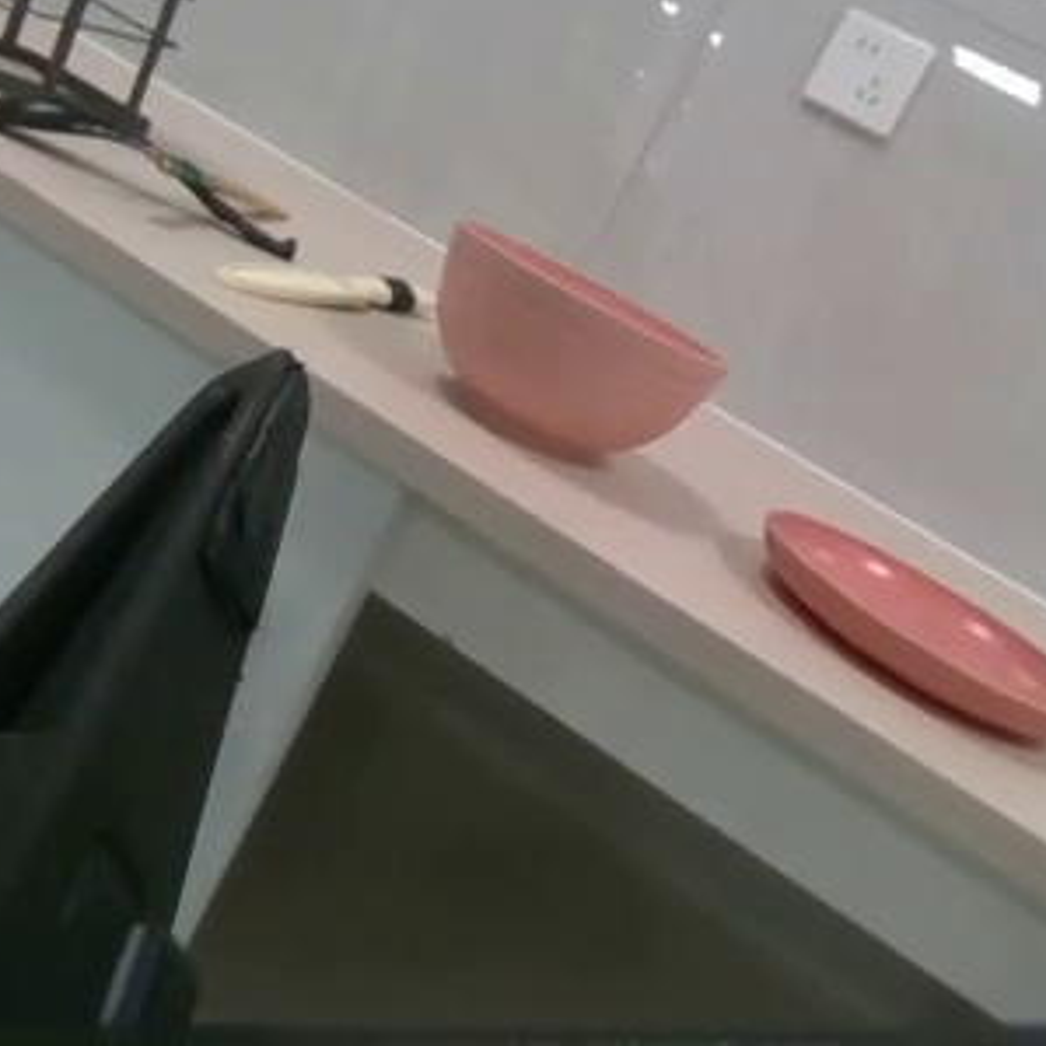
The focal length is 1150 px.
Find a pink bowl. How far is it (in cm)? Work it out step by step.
Position in the image: (582, 376)
Edges: (440, 300), (681, 421)
Apparent size = √((681 − 440)² + (421 − 300)²) = 270 px
True size ≈ 12.1 cm
Depth = focal length × true size ÷ apparent size = 1150 × 12.1 ÷ 270 = 51.5 cm
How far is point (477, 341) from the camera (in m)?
0.50
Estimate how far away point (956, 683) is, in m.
0.43
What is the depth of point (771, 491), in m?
0.73
